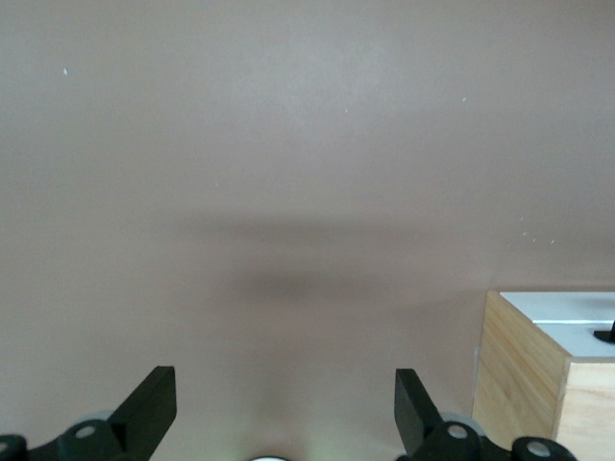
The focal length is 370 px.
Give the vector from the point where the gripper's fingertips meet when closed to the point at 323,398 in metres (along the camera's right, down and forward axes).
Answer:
(0.029, 0.181, 0.389)

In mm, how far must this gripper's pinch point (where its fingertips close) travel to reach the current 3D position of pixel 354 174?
335

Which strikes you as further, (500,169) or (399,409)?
(500,169)

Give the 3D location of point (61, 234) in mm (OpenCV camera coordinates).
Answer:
(-332, 0, 493)

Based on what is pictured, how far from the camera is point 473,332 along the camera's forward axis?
0.519 m

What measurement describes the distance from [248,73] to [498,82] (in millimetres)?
295

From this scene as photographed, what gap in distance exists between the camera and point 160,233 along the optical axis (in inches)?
19.25

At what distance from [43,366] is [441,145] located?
0.639 meters

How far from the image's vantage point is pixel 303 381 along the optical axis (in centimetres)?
54.6

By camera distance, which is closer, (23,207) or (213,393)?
(23,207)

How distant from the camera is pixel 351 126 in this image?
0.449m

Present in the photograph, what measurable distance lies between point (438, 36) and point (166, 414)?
18.04 inches

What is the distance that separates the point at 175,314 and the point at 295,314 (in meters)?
0.168

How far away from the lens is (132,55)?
0.436 meters

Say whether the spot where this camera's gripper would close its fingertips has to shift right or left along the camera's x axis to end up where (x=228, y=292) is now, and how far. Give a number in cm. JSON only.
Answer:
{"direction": "left", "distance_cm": 10.2}

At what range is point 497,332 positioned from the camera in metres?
0.479

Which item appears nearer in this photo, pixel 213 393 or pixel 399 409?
pixel 399 409

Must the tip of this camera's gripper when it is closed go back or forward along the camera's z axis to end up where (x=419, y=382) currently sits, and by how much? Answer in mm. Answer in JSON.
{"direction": "back", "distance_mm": 28}

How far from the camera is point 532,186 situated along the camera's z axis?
46.6cm

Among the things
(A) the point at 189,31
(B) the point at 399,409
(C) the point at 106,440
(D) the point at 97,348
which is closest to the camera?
(C) the point at 106,440

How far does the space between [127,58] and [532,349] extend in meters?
0.566

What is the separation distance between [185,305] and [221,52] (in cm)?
33.0

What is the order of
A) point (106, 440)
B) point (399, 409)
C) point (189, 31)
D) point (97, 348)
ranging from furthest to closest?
1. point (97, 348)
2. point (189, 31)
3. point (399, 409)
4. point (106, 440)

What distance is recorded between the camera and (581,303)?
466 millimetres

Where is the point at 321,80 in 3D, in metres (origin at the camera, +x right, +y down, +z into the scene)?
(0.013, -0.182, 0.437)

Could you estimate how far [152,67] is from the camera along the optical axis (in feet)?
1.438

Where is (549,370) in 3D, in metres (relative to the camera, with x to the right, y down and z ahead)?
(0.237, 0.135, 0.367)
